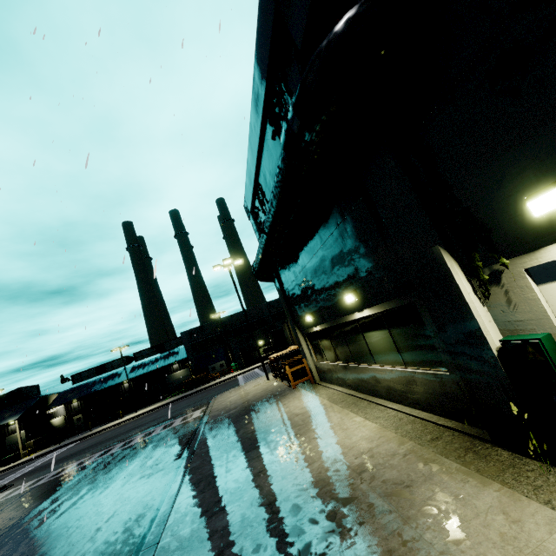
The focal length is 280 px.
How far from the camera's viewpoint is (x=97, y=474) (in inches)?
535

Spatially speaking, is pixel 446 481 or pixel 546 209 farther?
pixel 446 481

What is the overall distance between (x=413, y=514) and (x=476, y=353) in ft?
8.00

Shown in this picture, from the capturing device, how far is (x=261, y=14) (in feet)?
24.0

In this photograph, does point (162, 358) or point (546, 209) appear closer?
point (546, 209)

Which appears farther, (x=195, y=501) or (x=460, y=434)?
(x=195, y=501)

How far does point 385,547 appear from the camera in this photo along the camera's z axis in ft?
10.8

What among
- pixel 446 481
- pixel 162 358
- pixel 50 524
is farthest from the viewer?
pixel 162 358

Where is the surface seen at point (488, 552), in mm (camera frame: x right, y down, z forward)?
(2125, 2765, 2805)

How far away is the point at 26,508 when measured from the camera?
40.9 ft

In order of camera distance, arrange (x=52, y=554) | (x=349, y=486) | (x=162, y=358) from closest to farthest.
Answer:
(x=349, y=486) < (x=52, y=554) < (x=162, y=358)

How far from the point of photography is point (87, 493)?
1111 centimetres

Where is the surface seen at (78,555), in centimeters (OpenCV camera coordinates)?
(-466, 649, 650)

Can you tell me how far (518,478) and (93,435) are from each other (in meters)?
44.0

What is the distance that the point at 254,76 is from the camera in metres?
9.07

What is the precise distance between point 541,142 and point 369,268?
159 inches

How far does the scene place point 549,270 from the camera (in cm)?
331

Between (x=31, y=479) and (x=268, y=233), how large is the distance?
992 inches

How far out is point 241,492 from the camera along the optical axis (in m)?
5.91

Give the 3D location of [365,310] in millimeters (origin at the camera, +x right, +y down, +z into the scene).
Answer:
(2392, 893, 7617)

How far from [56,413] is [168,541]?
60.9 meters

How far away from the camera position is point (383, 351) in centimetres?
764

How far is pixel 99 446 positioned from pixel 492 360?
2941 cm
